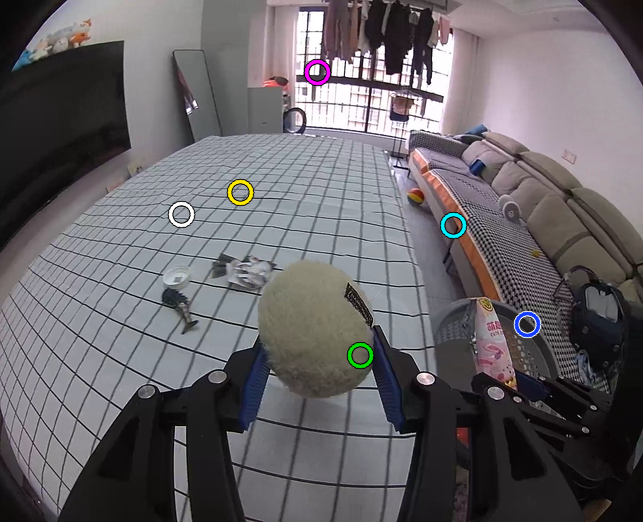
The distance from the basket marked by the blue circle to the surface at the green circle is 15.2 inches.
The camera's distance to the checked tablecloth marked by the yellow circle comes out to 19.4 inches.
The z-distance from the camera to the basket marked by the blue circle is 11.6 inches.
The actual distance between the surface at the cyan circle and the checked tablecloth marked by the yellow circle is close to 50.9 inches.
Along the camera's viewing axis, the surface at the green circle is 3.8 inches out.
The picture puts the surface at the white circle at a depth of 16.6 inches.
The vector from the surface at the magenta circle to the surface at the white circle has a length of 149.7 inches.
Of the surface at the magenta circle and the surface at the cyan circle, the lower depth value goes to the surface at the cyan circle.
